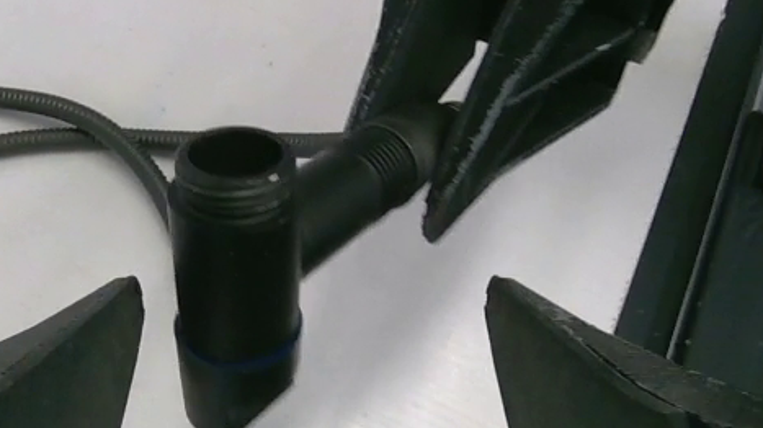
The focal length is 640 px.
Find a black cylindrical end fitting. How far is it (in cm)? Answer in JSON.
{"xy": [231, 193], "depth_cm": 9.7}
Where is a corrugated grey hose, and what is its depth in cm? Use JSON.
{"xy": [93, 131], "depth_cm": 37.9}
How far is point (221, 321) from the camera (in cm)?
10.9
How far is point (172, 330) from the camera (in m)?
0.339
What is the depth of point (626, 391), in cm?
8.4
